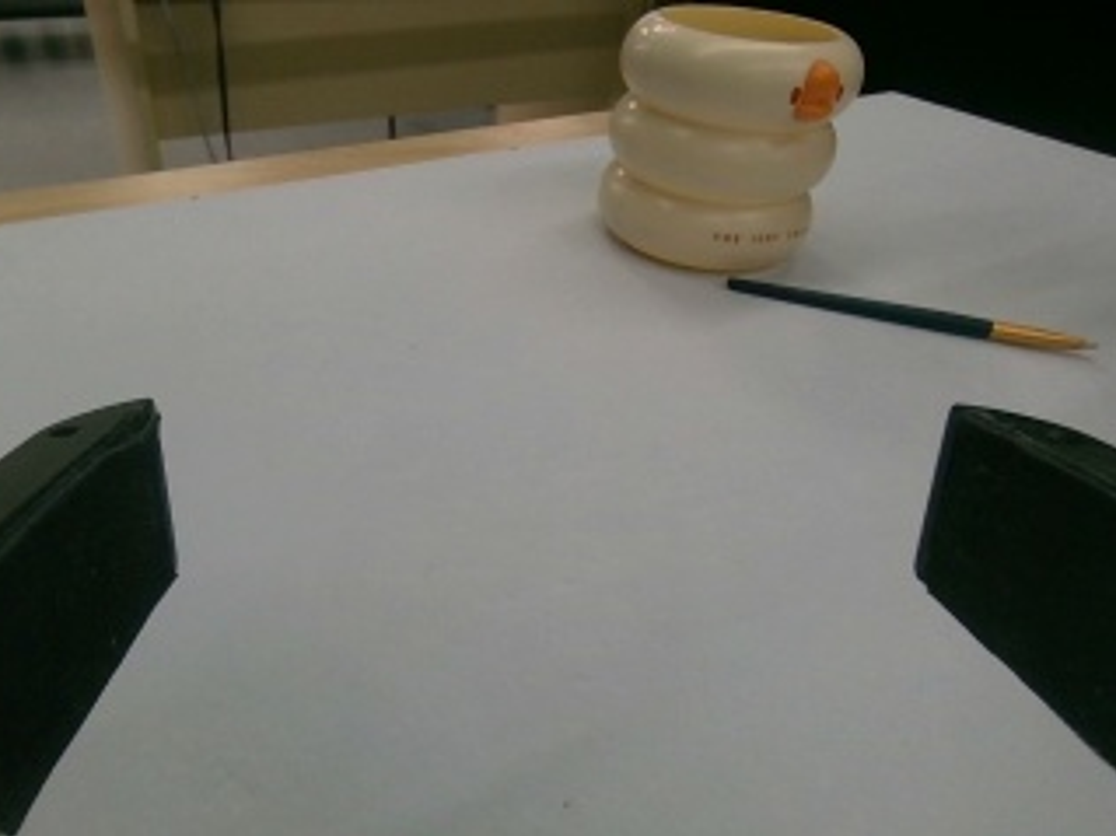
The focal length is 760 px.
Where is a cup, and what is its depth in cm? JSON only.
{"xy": [739, 75], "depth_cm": 30.1}
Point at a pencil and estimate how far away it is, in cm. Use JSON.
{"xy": [942, 323], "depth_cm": 32.4}
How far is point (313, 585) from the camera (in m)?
0.200
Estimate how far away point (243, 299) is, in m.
0.315
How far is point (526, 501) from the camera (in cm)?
23.0
